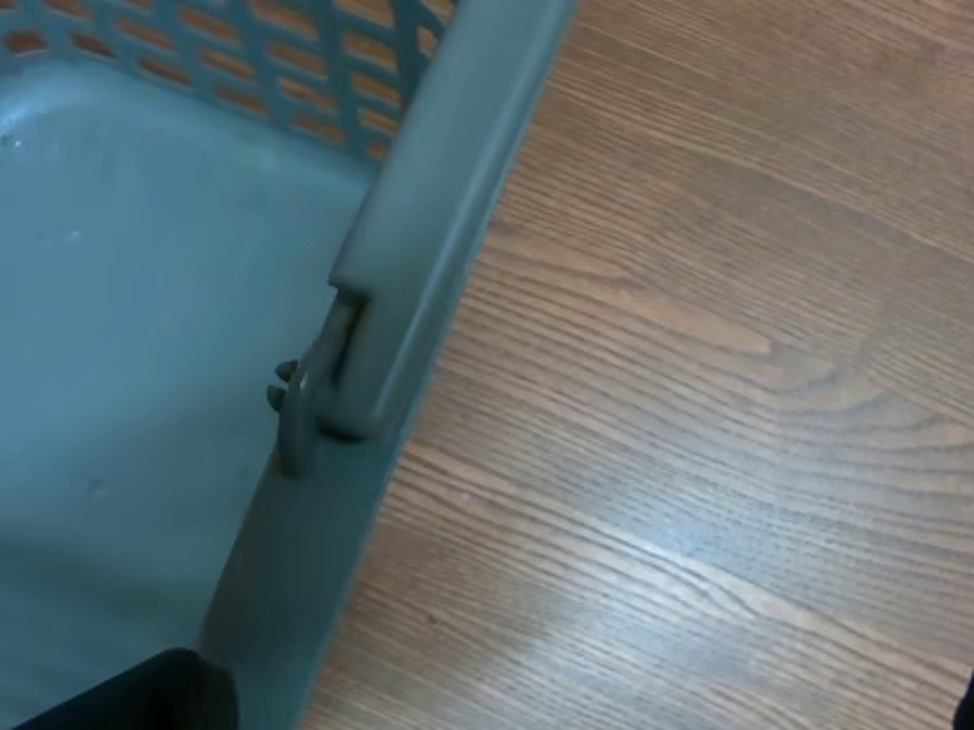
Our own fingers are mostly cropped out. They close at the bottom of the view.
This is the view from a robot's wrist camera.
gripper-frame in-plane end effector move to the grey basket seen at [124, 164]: 230 mm to the left; 24 mm up.
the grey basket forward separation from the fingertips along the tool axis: 326 mm.
